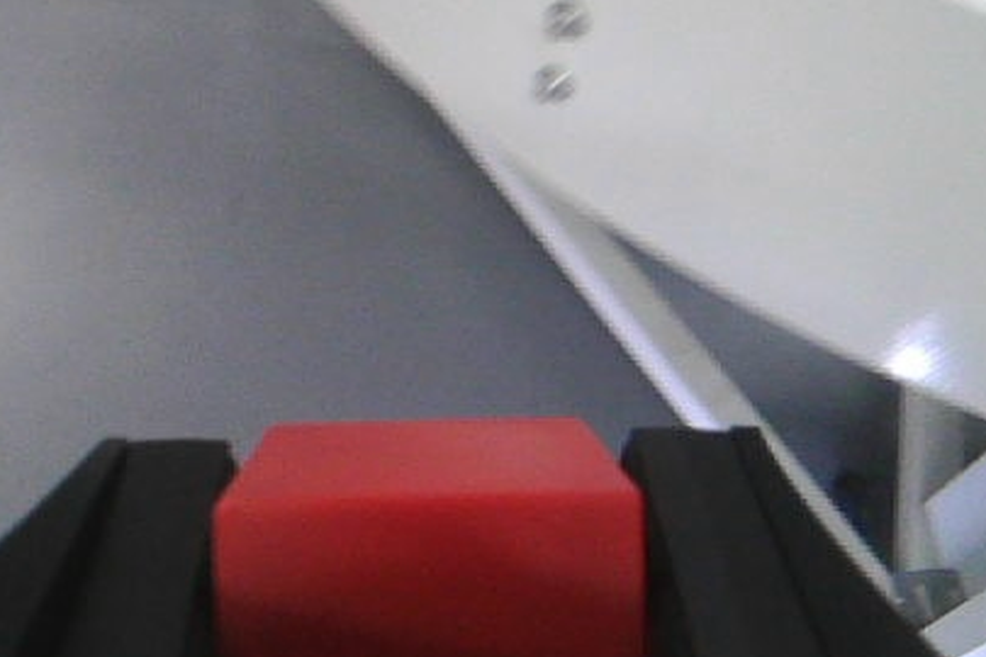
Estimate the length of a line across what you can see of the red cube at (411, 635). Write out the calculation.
True span ≈ 3.5 cm
Endpoints: (220, 637), (644, 633)
Apparent span = √((644 - 220)² + (637 - 633)²) = 424 px
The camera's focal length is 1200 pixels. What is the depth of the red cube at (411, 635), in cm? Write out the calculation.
Distance = focal length · true span / apparent span = 1200 · 3.5 / 424 = 9.9 cm
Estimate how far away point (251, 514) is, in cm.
9.7
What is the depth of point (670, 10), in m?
0.459
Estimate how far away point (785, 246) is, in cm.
50.4
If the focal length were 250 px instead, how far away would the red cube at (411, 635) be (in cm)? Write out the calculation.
Distance = focal length · true span / apparent span = 250 · 3.5 / 424 = 2.1 cm
